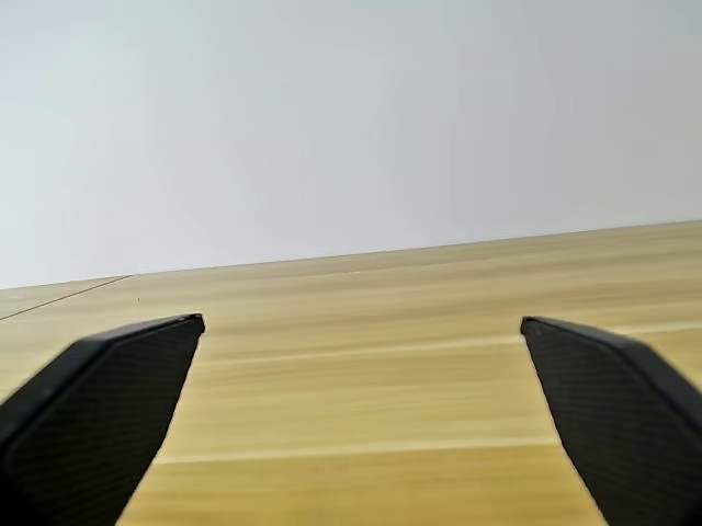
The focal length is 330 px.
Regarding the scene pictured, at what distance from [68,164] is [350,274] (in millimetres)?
534

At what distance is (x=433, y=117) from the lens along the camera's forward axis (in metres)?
0.526

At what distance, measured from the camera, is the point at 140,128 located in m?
0.550

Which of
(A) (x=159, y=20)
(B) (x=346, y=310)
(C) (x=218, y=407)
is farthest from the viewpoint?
(A) (x=159, y=20)

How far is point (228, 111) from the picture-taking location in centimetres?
53.3

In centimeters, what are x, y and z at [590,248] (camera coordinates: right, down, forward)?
(35.3, -5.5, 49.5)

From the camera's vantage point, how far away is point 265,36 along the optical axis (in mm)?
498

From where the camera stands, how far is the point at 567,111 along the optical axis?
1.705 feet

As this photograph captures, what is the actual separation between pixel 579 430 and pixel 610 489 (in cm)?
1.2

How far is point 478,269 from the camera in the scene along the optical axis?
1.528 feet

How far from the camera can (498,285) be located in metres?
0.403

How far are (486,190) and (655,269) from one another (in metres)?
0.256

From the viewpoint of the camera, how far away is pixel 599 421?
0.218ft

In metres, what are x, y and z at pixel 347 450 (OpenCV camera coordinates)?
(-0.004, 0.091, 0.182)

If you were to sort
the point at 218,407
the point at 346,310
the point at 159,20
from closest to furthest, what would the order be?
the point at 218,407 < the point at 346,310 < the point at 159,20

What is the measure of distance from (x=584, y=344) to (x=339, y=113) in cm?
54.1

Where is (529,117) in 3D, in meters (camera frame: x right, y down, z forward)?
(0.276, -0.263, 0.524)

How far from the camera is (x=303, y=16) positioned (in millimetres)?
487

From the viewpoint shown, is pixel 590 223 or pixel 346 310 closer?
pixel 346 310

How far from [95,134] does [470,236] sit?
26.13 inches

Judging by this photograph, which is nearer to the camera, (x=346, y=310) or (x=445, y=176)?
(x=346, y=310)

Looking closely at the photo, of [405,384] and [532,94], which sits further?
[532,94]

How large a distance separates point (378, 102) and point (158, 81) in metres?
0.351
